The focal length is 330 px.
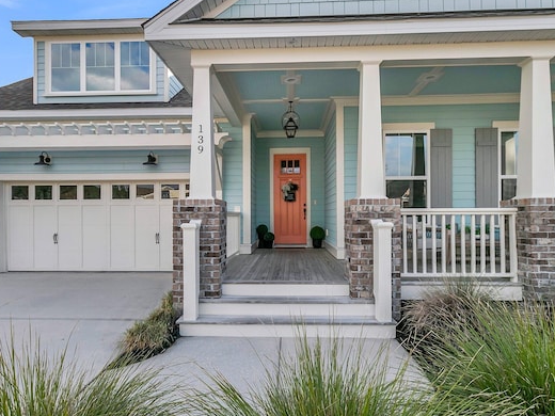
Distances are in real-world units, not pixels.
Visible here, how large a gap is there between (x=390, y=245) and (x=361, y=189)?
28.8 inches

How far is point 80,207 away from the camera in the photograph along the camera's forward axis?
7491mm

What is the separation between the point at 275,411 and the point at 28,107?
873cm

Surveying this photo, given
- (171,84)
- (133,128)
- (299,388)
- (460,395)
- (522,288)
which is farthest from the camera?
(171,84)

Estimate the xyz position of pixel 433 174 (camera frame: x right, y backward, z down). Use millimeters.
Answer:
(2855, -6129, -618)

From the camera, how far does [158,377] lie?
110 inches

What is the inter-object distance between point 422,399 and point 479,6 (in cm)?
461

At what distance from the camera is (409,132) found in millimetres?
6206

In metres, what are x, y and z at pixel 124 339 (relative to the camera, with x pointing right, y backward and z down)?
(-1.61, -3.54, 1.38)

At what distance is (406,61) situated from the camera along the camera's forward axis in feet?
13.4

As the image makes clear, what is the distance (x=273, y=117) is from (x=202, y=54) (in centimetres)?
318

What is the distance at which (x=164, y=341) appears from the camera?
349 cm

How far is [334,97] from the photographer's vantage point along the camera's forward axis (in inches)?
236

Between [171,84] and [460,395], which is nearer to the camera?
[460,395]

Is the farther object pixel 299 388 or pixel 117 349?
pixel 117 349

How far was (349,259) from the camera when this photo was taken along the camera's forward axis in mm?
4038

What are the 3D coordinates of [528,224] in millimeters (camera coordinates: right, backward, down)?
(2965, -3984, 192)

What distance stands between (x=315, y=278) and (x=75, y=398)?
324 centimetres

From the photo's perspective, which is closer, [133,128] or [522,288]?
[522,288]

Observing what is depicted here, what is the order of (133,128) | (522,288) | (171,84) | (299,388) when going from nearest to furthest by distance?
(299,388) < (522,288) < (133,128) < (171,84)

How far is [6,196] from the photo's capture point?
7.55 metres

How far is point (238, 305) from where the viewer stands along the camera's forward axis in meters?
3.98

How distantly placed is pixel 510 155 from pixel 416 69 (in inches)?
111
